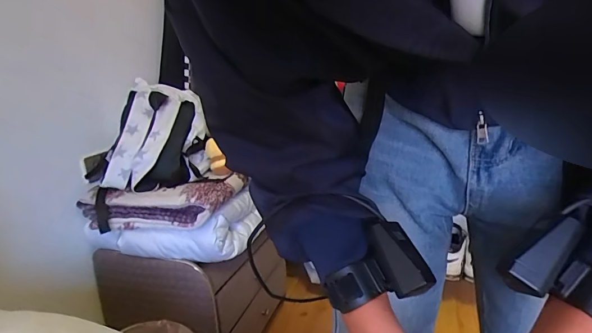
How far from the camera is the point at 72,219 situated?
1.023m

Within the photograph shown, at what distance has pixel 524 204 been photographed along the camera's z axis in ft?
1.313

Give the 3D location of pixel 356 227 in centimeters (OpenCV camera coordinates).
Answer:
(6.0, 6.0, 36.9)

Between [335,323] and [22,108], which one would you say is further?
[22,108]

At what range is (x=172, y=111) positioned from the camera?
3.332ft

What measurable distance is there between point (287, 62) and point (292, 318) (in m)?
1.235

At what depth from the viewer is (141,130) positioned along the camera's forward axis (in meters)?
0.977

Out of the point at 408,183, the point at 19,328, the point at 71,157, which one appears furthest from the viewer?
the point at 71,157

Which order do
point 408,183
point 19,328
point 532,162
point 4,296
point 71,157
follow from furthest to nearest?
1. point 71,157
2. point 4,296
3. point 19,328
4. point 408,183
5. point 532,162

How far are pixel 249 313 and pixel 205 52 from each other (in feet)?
3.078

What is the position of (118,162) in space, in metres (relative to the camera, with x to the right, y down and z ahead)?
(-0.446, -0.011, 0.933)

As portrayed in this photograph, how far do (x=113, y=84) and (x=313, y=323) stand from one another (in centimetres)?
111.8

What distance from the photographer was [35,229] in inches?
33.23

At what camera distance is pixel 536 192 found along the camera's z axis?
0.393m

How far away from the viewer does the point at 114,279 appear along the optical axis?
953 millimetres

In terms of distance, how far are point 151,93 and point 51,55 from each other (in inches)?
11.03

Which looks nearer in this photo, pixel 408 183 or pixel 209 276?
pixel 408 183

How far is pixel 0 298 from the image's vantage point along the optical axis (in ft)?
2.597

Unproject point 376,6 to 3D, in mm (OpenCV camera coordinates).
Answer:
(46, -90, 210)

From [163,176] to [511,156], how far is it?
2.519ft

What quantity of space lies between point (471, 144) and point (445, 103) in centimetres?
6.0

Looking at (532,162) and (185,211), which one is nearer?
(532,162)

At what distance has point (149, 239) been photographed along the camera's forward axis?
2.972 feet
